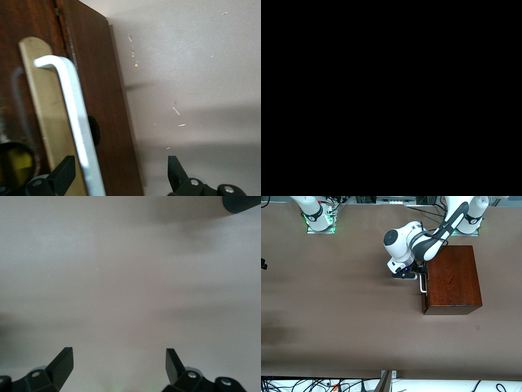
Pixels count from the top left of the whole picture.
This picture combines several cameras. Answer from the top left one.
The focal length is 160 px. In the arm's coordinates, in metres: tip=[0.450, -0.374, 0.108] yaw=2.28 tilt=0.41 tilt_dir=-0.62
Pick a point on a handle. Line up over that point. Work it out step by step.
Handle: at (73, 106)
Spot straight below the gripper: (152, 123)
Offset right in the picture ≈ -0.023 m
Offset up in the picture ≈ 0.063 m
Picture right, in the arm's axes = (cos(yaw), sin(yaw)) = (cos(2.28), sin(2.28)) = (-0.651, 0.759)
Picture up, in the arm's axes = (-sin(yaw), cos(yaw)) = (-0.759, -0.651)
Move = offset right × picture right + offset up × picture up = -0.023 × (-0.651, 0.759) + 0.063 × (-0.759, -0.651) = (-0.033, -0.058) m
New position = tip + move = (0.450, -0.374) + (-0.033, -0.058) = (0.417, -0.432) m
Length of the move = √((-0.033)² + (-0.058)²) = 0.067 m
Lined up before moving (within 0.02 m)? 0.067 ≥ 0.02, so no
